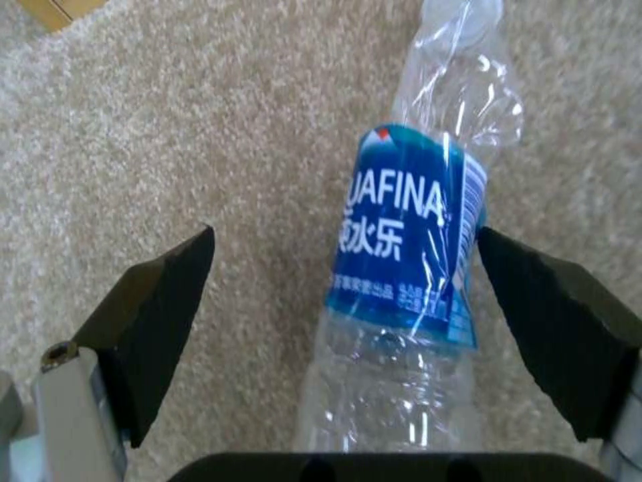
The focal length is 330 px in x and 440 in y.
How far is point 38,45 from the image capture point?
235 mm

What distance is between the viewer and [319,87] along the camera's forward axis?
0.192 meters

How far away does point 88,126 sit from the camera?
0.215 m

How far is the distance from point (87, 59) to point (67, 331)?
0.141 m

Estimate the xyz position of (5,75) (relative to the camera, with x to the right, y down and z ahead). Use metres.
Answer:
(-0.232, -0.090, 0.236)

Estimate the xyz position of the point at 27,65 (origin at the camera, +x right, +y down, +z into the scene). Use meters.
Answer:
(-0.214, -0.095, 0.234)

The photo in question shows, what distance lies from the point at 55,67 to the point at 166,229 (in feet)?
0.435

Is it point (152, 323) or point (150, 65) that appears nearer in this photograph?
point (152, 323)

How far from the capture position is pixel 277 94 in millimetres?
196

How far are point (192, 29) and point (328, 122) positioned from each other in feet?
0.354

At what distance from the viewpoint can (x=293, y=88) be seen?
194 millimetres

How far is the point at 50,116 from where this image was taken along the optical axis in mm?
222

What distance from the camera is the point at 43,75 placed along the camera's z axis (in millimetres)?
230

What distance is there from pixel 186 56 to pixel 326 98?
0.321 ft

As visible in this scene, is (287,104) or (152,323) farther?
(287,104)

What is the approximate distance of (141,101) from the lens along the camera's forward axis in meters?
0.211

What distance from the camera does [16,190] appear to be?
215mm

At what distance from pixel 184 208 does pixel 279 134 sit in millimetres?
67

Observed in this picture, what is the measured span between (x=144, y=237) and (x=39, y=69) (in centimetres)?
13.6

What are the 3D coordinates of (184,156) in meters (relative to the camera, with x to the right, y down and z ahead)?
(-0.086, -0.039, 0.200)

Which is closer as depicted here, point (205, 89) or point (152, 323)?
point (152, 323)
